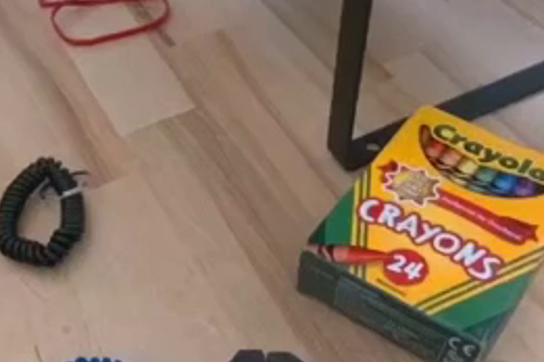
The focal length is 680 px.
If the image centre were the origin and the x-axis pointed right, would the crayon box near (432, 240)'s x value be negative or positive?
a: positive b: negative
a
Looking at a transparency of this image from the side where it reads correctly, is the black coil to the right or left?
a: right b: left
b
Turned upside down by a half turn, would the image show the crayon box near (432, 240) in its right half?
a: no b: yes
a
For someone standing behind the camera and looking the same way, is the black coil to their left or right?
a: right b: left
b
